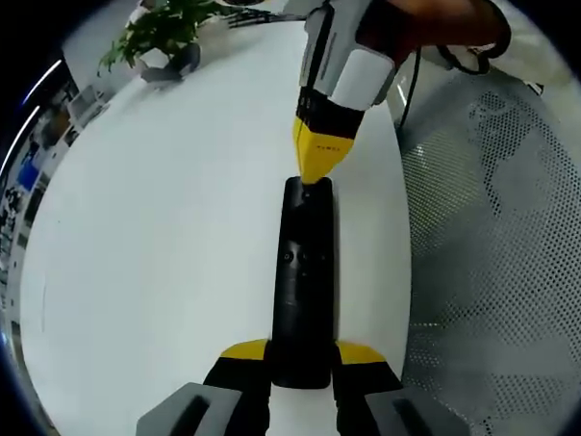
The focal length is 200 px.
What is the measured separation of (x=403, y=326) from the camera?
4.47 inches

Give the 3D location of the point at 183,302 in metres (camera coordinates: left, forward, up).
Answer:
(0.086, 0.135, -0.064)

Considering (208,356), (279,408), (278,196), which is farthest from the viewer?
(278,196)

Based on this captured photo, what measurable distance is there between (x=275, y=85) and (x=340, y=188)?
0.734 ft

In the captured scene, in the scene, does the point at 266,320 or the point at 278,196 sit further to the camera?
the point at 278,196

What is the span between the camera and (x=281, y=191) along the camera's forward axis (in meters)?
0.17

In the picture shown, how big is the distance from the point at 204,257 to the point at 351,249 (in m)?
0.12

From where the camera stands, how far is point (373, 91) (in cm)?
7.3

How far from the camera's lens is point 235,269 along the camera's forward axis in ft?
0.47

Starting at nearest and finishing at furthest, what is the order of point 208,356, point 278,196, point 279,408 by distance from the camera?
point 279,408, point 208,356, point 278,196

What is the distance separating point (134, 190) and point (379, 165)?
28.2 cm

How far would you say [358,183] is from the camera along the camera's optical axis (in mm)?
172

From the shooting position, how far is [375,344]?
0.364ft

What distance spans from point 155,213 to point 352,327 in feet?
0.68

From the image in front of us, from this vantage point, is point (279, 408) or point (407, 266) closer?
point (279, 408)

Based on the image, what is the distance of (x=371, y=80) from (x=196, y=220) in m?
0.17

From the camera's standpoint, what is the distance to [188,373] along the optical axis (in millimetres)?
107

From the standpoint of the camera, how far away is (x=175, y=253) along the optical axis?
155 millimetres

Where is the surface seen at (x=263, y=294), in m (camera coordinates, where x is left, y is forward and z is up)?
(0.020, 0.135, -0.053)

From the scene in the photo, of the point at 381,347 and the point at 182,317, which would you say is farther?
the point at 182,317

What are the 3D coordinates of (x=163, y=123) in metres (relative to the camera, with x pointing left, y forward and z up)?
(0.211, 0.262, 0.160)

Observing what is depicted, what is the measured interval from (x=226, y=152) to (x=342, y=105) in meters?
0.15

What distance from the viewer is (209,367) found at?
11.1 centimetres
